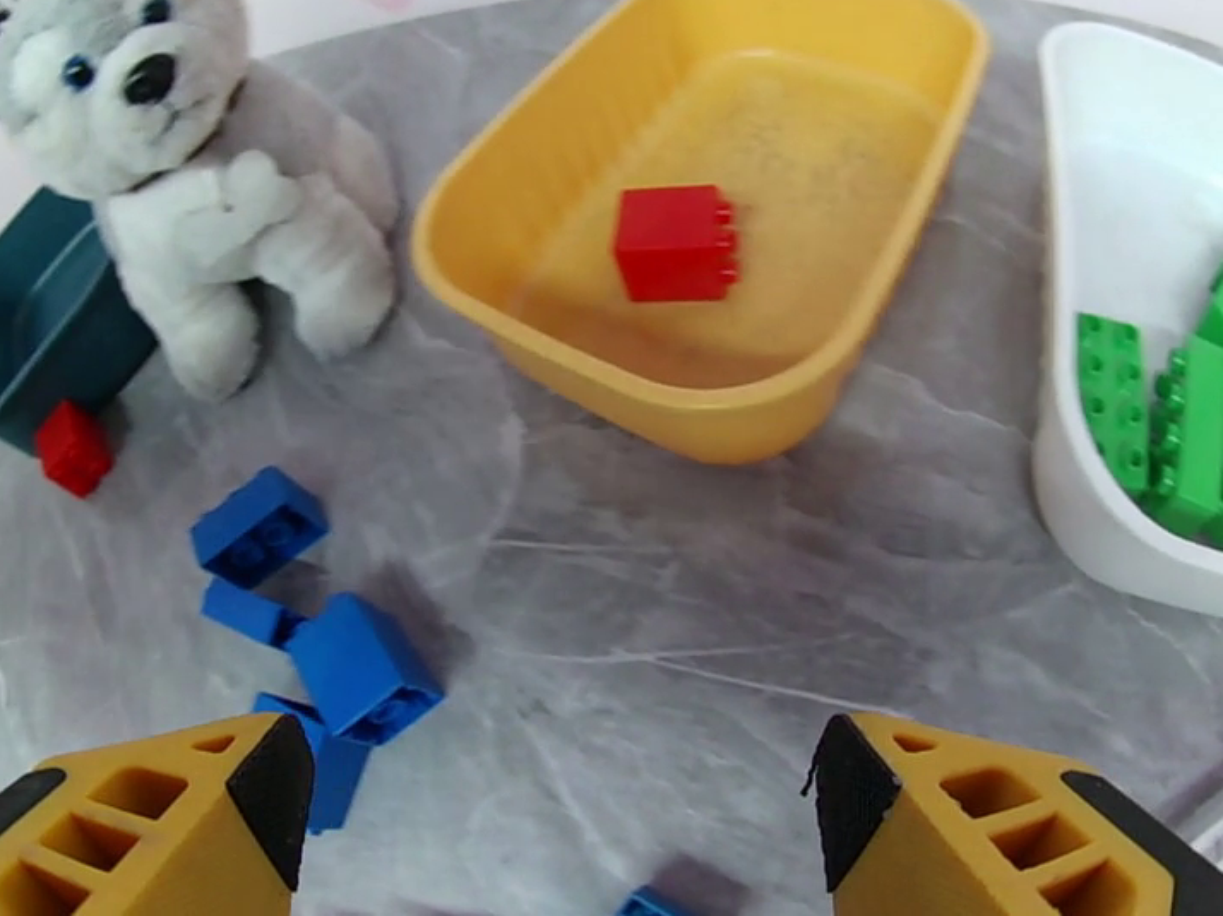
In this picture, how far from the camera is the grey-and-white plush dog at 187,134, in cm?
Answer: 21.2 centimetres.
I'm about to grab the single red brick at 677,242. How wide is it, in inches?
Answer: 1.8 inches.
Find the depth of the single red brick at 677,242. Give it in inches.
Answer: 9.9 inches.
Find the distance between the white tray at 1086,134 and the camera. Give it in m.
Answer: 0.247 metres.
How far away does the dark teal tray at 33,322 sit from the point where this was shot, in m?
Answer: 0.453 metres.
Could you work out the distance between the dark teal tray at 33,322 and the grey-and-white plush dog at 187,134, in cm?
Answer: 37.6 centimetres.
